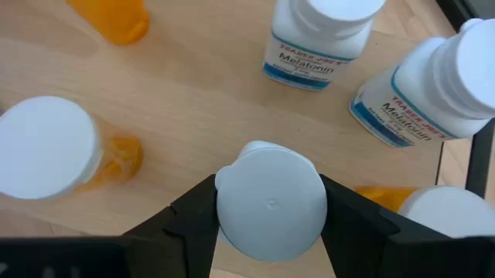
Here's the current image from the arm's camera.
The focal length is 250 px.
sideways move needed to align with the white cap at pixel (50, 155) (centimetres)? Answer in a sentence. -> I need to move sideways to line up with the white cap at pixel (50, 155), and the move is 9.3 centimetres to the left.
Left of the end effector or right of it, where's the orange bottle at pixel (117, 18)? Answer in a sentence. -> The orange bottle at pixel (117, 18) is positioned to the gripper's left.
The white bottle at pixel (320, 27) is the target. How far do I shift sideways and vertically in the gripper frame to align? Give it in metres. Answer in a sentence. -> The in-plane displacement from the gripper axis to the white bottle at pixel (320, 27) amounts to 0.022 metres to the right and 0.063 metres up.
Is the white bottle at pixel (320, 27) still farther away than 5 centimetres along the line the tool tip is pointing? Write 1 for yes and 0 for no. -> 0
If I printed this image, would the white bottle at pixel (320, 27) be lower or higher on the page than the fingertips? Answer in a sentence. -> In the image, the white bottle at pixel (320, 27) appears higher than the fingertips.
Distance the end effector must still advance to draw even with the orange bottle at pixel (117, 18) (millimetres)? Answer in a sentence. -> Along where the gripper points, the separation between its tips and the orange bottle at pixel (117, 18) is 76 millimetres.
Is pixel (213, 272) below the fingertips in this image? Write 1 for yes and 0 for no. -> 1.
